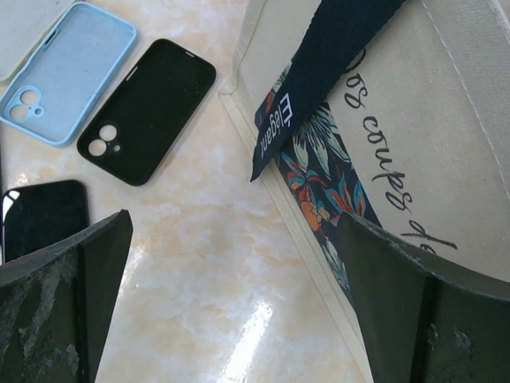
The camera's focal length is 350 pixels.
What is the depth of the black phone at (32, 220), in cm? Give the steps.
Actual span ≈ 7.1 cm
Endpoints: (2, 225), (87, 213)
Span in the image = √((87 - 2)² + (225 - 213)²) = 86 px
Depth = focal length · actual span / span in the image = 350 · 7.1 / 86 = 28.9 cm
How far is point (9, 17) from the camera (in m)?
0.353
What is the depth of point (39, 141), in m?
0.328
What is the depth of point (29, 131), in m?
0.322
